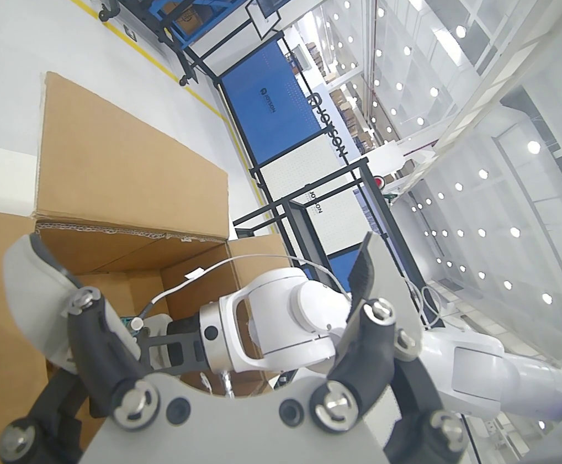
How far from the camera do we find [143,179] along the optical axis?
10.11 inches

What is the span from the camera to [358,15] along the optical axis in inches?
164.37

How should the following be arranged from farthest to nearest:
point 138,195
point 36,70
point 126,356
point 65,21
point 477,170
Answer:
point 477,170 → point 65,21 → point 36,70 → point 138,195 → point 126,356

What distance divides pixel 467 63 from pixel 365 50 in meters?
1.61

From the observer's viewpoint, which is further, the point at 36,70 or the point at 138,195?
the point at 36,70

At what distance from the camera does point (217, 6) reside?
258.3cm

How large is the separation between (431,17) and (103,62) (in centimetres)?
430.3

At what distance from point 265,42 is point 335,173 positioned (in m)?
3.17

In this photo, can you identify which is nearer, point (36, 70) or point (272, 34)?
point (36, 70)

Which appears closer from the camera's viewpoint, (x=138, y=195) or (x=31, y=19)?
(x=138, y=195)

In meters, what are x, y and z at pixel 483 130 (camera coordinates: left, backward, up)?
(-3.168, -4.448, 1.588)

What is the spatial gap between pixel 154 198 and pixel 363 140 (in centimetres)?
522.6

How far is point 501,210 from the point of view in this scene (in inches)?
179.20

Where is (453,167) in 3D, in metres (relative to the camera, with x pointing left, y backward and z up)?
(-3.074, -5.109, 1.154)

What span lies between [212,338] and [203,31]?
354.0cm

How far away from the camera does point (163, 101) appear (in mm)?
2067

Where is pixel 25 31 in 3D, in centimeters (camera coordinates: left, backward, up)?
(123.2, -100.0, 99.0)

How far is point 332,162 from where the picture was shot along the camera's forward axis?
3243 millimetres

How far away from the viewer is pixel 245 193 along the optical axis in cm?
300.6

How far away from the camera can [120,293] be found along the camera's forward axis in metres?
0.37

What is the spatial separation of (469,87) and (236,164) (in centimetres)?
347.4

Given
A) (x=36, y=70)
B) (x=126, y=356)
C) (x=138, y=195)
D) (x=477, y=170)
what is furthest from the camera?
(x=477, y=170)

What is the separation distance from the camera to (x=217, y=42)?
3.04 metres
